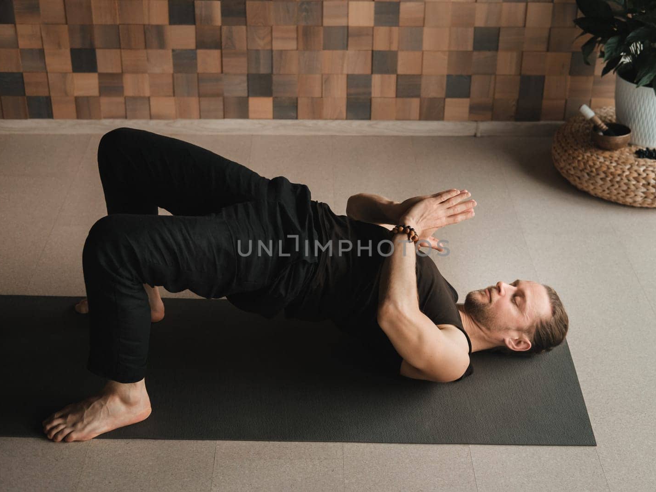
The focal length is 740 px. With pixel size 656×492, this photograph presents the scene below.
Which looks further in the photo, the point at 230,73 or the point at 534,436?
the point at 230,73

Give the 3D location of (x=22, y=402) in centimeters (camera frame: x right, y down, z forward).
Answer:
(-89, 46, 219)

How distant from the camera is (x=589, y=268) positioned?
9.38ft

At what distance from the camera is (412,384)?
2.31m

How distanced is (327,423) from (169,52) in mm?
2163

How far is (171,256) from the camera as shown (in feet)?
6.38

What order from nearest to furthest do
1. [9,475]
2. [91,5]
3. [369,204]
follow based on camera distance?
[9,475] < [369,204] < [91,5]

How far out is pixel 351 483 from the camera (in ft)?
6.53

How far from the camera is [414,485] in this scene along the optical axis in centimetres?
199

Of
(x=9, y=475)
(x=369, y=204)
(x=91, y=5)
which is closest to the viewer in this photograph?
(x=9, y=475)

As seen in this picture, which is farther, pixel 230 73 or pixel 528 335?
pixel 230 73

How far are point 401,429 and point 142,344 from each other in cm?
77

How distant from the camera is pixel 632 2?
306 cm

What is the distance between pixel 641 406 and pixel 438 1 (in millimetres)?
2111

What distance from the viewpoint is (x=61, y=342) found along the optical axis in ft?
7.88

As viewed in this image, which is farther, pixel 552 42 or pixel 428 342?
pixel 552 42

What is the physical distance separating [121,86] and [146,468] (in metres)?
2.20

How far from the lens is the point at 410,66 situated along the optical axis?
3630 millimetres

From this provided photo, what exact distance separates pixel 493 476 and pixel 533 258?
1.11 m

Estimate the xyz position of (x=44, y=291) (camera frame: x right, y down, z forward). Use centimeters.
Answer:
(-100, 16, 265)

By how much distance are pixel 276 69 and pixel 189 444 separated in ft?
6.87

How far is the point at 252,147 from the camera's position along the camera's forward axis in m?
3.62

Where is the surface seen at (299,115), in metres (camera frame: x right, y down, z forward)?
(-0.14, -0.65, 3.72)
